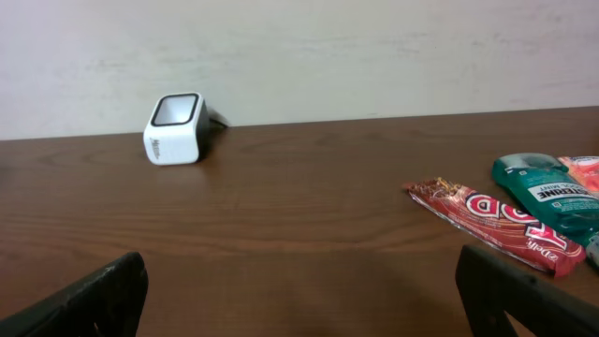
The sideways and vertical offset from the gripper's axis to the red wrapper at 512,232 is 0.20 m right and 0.10 m down.
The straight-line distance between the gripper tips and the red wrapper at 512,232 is 0.28 m.
